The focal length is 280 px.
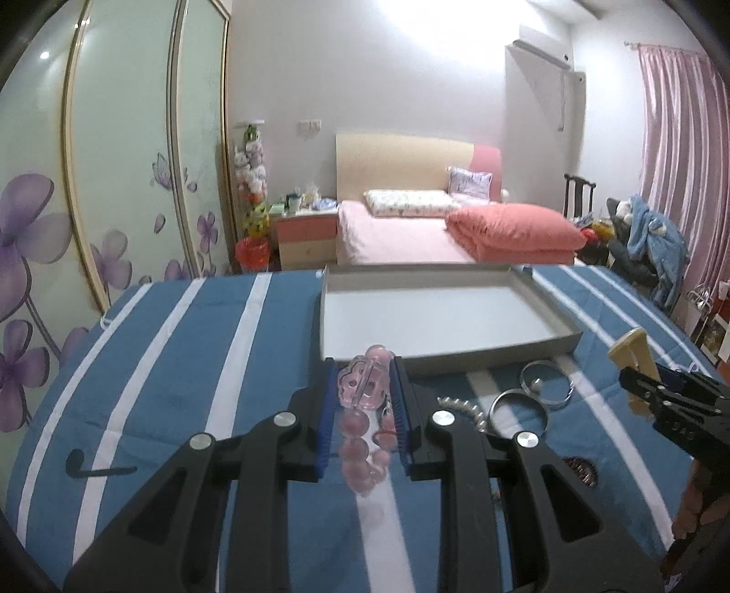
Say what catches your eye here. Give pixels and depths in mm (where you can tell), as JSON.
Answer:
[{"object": "pink bead bracelet", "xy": [365, 429]}, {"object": "striped blue cloth", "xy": [183, 365], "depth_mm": 272}, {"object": "shallow grey tray", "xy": [502, 354], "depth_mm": 267}]

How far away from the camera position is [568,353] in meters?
0.292

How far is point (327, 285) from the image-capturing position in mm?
417

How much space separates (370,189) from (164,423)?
2.151 metres

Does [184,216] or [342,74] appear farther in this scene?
[342,74]

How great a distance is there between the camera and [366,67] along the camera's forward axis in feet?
5.413

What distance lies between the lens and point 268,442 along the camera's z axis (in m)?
0.065

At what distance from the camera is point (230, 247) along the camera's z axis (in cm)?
205.4

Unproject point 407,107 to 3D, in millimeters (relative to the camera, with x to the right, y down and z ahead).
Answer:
(346, -1528, 1866)

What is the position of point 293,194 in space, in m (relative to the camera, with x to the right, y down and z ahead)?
(-0.548, -0.797, 2.019)

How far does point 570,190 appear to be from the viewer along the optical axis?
6.625 feet

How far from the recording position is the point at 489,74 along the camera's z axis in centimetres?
173.3

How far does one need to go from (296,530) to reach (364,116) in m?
2.344

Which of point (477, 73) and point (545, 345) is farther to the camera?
point (477, 73)

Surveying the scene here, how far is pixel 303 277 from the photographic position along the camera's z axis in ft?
1.513

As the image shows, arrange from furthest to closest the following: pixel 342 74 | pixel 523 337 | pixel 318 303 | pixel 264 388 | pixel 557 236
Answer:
pixel 342 74, pixel 557 236, pixel 318 303, pixel 523 337, pixel 264 388

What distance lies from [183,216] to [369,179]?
1.396m

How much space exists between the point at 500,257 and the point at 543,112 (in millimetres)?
2168
